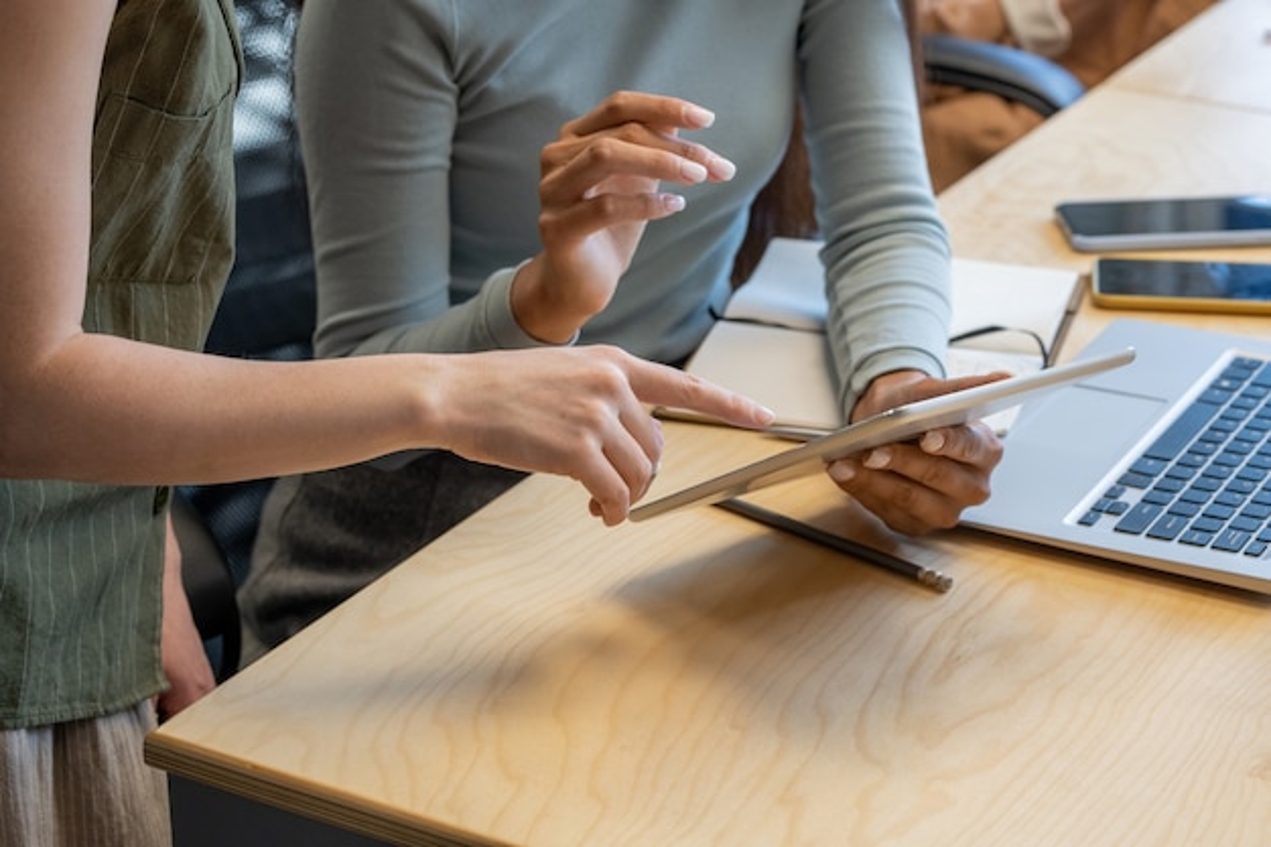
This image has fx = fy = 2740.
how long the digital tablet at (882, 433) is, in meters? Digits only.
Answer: 0.236
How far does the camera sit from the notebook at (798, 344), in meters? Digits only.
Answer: 1.515
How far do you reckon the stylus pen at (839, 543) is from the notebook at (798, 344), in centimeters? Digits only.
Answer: 23.4
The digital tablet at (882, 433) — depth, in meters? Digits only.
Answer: 1.222
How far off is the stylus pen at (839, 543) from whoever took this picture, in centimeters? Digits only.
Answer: 130.5
